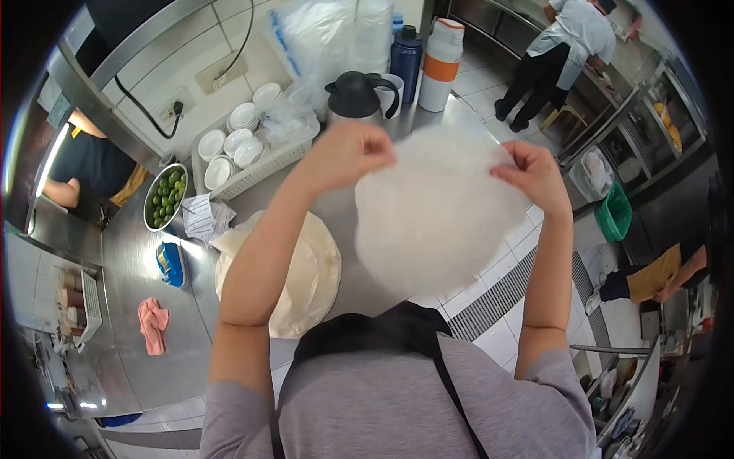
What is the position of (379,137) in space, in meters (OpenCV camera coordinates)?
(0.013, -0.104, 0.249)

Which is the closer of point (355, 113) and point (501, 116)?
point (355, 113)

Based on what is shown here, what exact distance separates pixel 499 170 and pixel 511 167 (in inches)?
0.69

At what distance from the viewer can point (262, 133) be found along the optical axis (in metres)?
0.483

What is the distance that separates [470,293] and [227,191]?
1.347 m

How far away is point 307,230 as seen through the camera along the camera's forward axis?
457 millimetres

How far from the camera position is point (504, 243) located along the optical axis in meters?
1.406

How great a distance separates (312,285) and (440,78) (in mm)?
553

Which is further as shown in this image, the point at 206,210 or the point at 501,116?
the point at 501,116

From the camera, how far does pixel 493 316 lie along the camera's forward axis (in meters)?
1.249

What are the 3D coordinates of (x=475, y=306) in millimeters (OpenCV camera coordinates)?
(658, 465, 1276)

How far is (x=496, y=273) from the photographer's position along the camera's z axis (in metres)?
1.332

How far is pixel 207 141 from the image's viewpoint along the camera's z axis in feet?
1.429

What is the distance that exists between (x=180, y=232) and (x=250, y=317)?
447 mm

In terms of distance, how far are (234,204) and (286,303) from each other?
0.996 feet

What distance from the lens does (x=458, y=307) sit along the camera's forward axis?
1.286 metres

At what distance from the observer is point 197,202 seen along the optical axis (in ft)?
1.308

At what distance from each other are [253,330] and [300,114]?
401 mm

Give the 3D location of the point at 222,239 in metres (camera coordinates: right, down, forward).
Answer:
(-0.297, 0.019, 0.416)

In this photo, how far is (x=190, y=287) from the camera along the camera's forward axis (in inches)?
17.70
